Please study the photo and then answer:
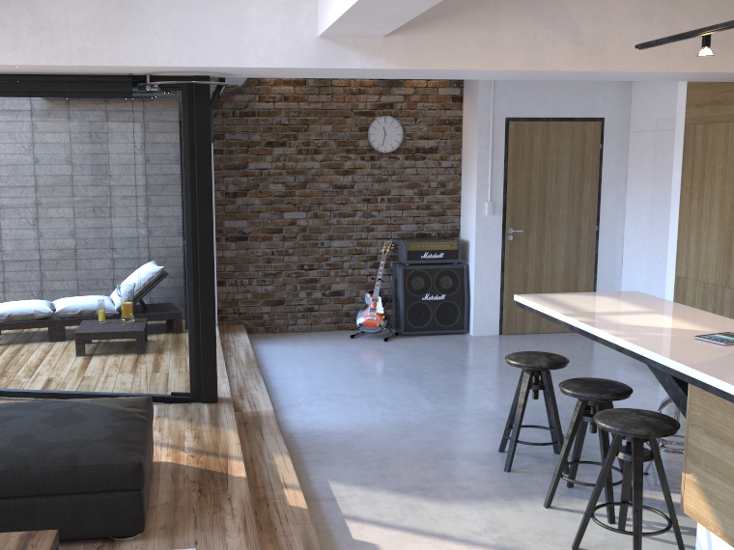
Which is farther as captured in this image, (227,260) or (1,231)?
(227,260)

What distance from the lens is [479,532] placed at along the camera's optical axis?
4068 mm

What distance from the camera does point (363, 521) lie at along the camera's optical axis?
164 inches

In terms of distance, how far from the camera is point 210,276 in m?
5.33

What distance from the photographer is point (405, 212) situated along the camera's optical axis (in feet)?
28.6

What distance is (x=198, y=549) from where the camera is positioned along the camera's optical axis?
3.39m

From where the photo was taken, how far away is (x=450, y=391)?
6527 mm

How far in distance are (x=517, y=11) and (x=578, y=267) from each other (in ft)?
13.6

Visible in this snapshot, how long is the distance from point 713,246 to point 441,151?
3105mm

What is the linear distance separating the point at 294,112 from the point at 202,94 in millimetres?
3232

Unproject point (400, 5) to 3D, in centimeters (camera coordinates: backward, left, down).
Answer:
(-383, -14, -119)

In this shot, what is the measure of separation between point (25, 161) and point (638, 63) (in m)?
3.81

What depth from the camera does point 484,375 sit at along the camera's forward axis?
23.0 feet

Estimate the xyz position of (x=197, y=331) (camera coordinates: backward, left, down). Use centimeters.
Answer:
(-538, 108, 36)

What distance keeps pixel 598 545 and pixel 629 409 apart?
0.64 m

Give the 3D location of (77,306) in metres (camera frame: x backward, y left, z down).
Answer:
(-5.46, 1.88, 0.20)

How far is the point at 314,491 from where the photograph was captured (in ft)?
14.9

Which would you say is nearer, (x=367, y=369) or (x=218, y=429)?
(x=218, y=429)

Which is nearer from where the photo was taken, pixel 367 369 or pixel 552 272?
pixel 367 369

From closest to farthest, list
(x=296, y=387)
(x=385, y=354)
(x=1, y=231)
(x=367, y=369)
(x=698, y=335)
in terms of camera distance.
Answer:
(x=698, y=335)
(x=1, y=231)
(x=296, y=387)
(x=367, y=369)
(x=385, y=354)

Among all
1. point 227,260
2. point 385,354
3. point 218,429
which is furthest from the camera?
point 227,260

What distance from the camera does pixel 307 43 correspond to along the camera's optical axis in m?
4.77

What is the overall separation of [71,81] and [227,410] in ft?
7.16
